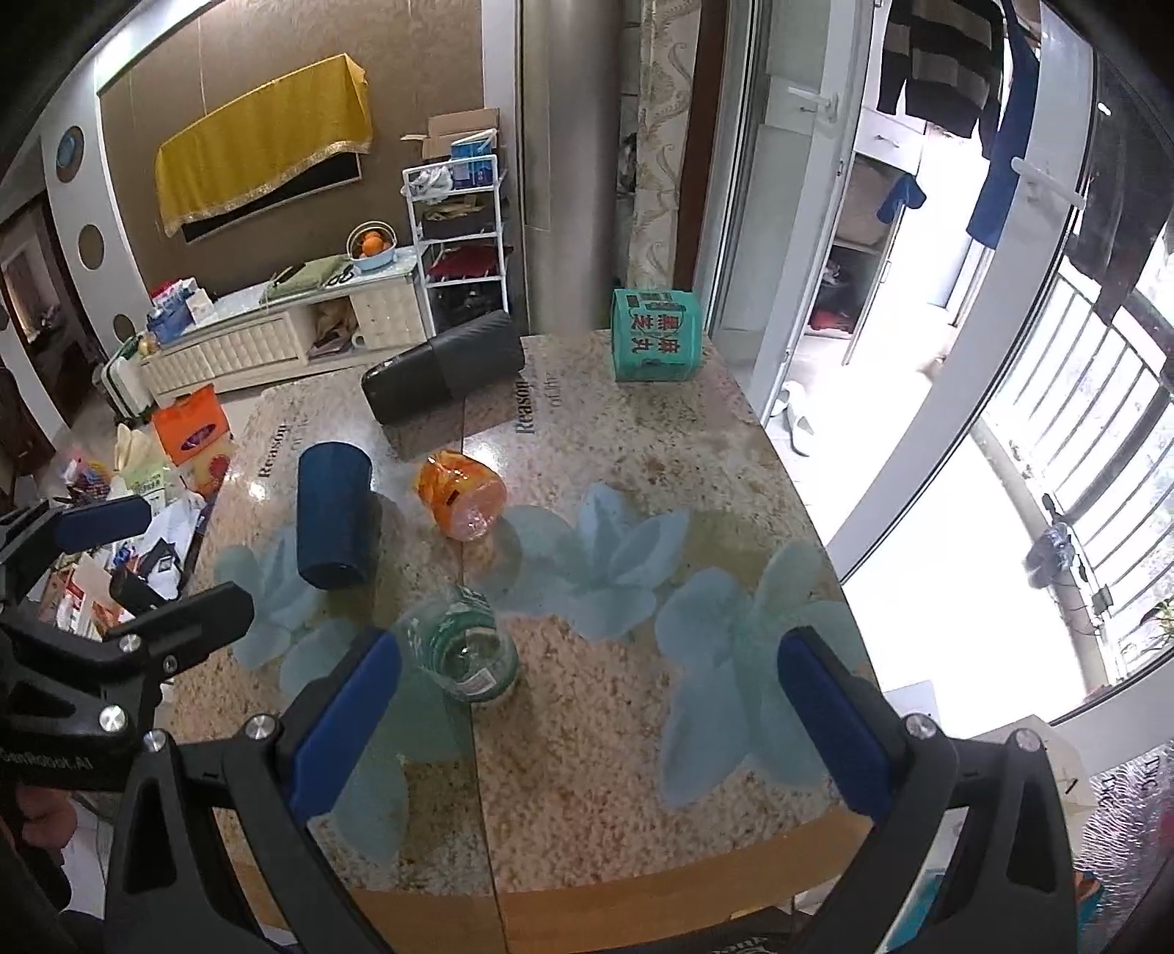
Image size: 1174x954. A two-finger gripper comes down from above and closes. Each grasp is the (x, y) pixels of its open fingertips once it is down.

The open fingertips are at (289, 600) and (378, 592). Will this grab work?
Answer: No

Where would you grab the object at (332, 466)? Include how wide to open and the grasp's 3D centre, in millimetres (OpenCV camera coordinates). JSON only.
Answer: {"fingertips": [[296, 550], [375, 498]], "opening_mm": 87, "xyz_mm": [-220, 20, 340]}

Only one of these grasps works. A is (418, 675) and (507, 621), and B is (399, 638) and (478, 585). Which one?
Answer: A

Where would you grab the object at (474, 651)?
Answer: [[413, 677], [510, 616]]

